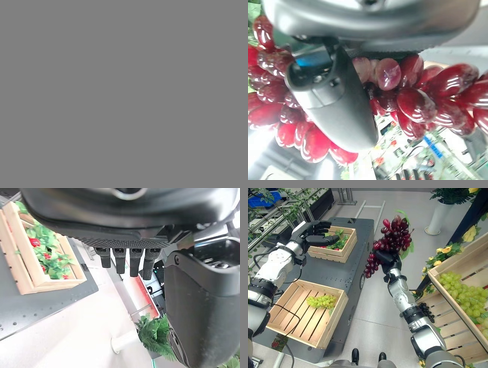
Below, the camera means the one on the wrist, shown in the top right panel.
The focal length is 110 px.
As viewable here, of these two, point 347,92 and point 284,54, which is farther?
point 284,54

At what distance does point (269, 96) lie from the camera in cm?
9.6

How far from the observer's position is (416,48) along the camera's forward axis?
2.66 inches

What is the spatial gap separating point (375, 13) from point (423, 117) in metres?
0.065

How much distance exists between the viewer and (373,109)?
10.4 centimetres

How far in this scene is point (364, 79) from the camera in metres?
0.088

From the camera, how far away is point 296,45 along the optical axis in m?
0.052

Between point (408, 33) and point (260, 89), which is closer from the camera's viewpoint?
point (408, 33)

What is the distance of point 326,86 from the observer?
0.049 m

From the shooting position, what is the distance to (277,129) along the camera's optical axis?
0.109 m

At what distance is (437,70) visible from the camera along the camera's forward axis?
9.9 centimetres

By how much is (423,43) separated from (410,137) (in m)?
0.068

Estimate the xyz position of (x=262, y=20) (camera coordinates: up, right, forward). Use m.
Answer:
(0.059, -0.086, 0.091)

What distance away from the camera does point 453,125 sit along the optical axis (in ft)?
0.260

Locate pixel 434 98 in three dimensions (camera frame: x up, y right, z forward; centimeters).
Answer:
(-0.5, 5.4, 9.0)

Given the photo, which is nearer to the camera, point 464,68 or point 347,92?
point 347,92

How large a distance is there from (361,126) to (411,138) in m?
0.048

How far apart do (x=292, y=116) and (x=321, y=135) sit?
36 mm

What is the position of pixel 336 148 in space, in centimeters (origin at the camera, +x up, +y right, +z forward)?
(-4.4, -2.4, 8.8)

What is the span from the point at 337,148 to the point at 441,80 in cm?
9.7

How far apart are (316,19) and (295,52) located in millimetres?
20
